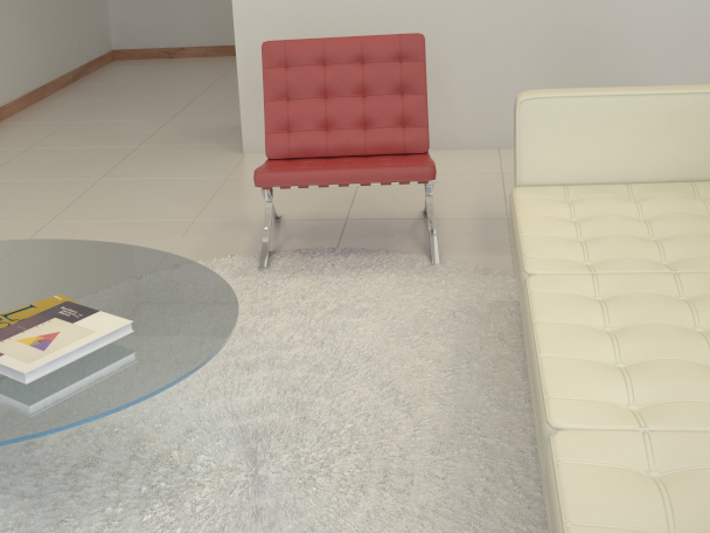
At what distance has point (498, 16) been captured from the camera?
211 inches

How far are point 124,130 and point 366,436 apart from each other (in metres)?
4.13

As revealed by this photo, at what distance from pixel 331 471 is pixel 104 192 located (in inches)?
114

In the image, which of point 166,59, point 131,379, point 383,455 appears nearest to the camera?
point 131,379

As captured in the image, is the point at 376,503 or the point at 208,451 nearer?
the point at 376,503

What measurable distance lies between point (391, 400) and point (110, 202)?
8.03 feet

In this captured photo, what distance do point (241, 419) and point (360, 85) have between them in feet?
6.01

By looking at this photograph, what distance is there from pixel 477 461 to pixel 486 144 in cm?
313

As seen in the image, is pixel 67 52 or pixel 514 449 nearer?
pixel 514 449

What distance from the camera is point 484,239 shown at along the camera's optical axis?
14.1ft

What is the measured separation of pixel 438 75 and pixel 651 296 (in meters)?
3.13

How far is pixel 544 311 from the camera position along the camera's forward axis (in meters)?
2.51

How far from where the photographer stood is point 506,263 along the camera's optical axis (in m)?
4.03

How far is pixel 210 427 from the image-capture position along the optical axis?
2.92 meters

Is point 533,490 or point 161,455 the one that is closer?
point 533,490

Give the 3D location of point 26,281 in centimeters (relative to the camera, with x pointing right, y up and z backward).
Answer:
(-94, -4, -293)

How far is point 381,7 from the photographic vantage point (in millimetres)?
5401

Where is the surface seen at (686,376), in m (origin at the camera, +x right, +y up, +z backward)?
(0.66, -0.22, -2.18)

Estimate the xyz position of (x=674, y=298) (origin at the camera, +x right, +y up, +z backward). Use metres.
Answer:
(0.77, -0.07, -2.58)

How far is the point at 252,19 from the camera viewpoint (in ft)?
18.0

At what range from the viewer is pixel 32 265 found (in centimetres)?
304

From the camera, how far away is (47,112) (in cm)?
710

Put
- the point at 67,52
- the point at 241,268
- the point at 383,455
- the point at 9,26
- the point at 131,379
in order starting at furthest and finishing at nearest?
1. the point at 67,52
2. the point at 9,26
3. the point at 241,268
4. the point at 383,455
5. the point at 131,379
